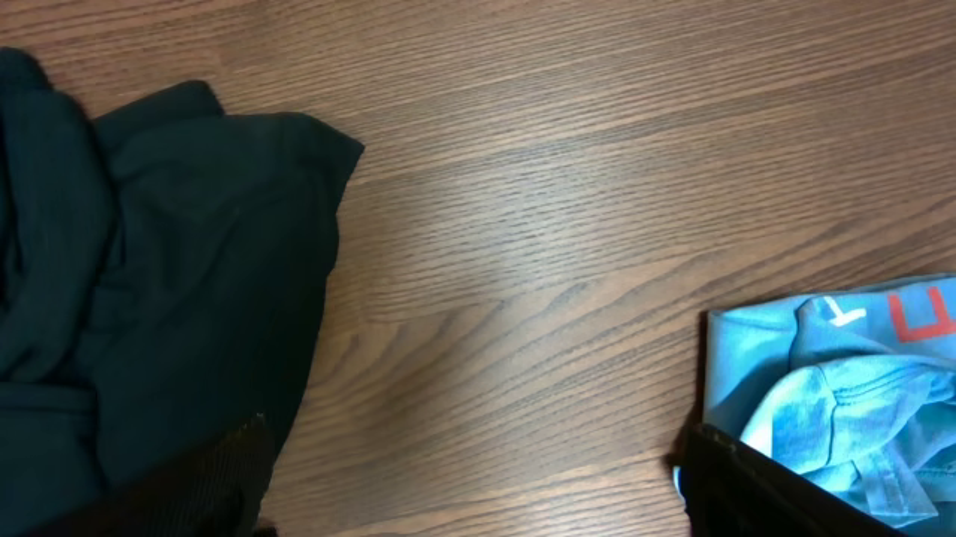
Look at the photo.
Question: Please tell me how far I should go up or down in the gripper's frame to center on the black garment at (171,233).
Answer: The up/down move of the end effector in its own frame that lines it up with the black garment at (171,233) is 3.1 centimeters down.

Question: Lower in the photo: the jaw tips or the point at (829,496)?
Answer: In the photo, the point at (829,496) appears lower than the jaw tips.

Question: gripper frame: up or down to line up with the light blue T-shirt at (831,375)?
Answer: In the end effector's frame, pointing straight at the light blue T-shirt at (831,375) requires the gripper to move down.

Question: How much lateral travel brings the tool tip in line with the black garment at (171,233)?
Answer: Roughly 17.7 centimeters to the left for the black garment at (171,233).

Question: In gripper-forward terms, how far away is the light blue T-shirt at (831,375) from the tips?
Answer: Looks like 16.2 centimeters.

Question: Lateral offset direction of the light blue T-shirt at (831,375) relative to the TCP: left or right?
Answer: For the light blue T-shirt at (831,375), it's right.

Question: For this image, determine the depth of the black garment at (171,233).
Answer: About 27.8 centimeters from the camera.

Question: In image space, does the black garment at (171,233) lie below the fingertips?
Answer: No.

